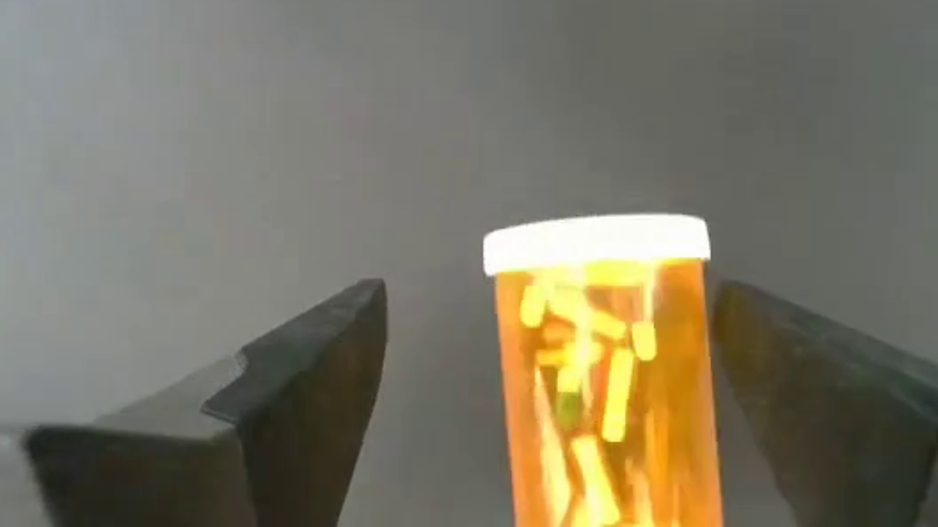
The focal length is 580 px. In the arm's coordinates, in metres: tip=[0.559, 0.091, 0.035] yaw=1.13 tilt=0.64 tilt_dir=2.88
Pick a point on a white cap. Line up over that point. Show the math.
White cap: pixel (622, 236)
Spot straight below the gripper: (555, 313)
Error right in the picture ≈ 0.012 m
Error up in the picture ≈ 0.012 m
Picture right, in the arm's axes = (cos(yaw), sin(yaw)) = (cos(1.13), sin(1.13)) = (0.427, 0.904)
Picture up, in the arm's axes = (-sin(yaw), cos(yaw)) = (-0.904, 0.427)
Move = error right * picture right + error up * picture up = 0.012 * (0.427, 0.904) + 0.012 * (-0.904, 0.427) = (-0.006, 0.016) m
New position = tip + move = (0.559, 0.091) + (-0.006, 0.016) = (0.553, 0.107) m
Distance to move = sqrt((-0.006)^2 + 0.016^2) = 0.017 m
Lined up to begin with (within 0.02 m)? 0.017 < 0.02, so yes
